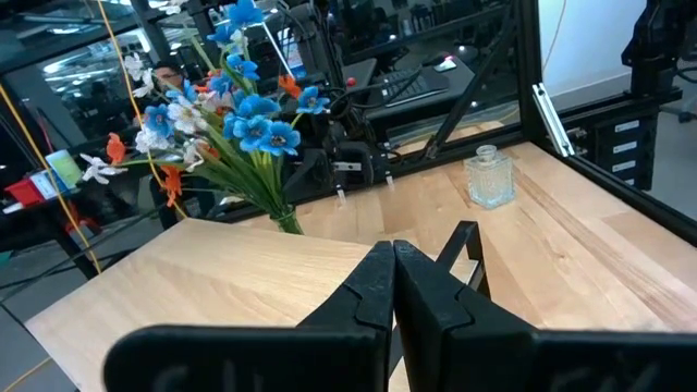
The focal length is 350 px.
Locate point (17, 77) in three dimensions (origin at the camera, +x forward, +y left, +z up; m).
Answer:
(3.110, 2.966, 1.088)

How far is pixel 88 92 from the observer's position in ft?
10.452

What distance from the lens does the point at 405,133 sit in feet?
3.169

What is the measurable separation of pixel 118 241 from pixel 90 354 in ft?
11.565

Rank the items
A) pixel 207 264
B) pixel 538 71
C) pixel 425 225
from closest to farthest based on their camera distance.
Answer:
pixel 207 264
pixel 425 225
pixel 538 71

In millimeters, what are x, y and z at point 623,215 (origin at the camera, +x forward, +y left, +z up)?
(462, -360, -20)

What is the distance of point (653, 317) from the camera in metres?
0.327

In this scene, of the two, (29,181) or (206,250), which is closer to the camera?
(206,250)

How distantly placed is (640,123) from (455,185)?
1.321 feet

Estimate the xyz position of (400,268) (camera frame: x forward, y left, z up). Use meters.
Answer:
(0.087, -0.012, -0.017)

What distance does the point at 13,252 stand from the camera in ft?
11.642

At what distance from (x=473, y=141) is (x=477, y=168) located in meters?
0.248

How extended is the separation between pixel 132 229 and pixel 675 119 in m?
4.372

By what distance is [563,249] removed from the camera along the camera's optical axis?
1.434 ft

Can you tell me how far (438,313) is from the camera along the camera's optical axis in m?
0.064

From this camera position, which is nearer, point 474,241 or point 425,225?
point 474,241

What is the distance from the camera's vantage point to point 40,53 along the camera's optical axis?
3.079 m

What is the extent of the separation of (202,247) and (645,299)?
0.465 metres

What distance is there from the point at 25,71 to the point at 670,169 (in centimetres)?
480.7

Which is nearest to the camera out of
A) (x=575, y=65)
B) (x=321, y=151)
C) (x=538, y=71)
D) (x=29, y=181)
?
(x=321, y=151)

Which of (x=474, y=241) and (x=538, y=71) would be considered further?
(x=538, y=71)

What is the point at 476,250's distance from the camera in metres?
0.245

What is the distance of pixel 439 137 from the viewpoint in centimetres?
73.8
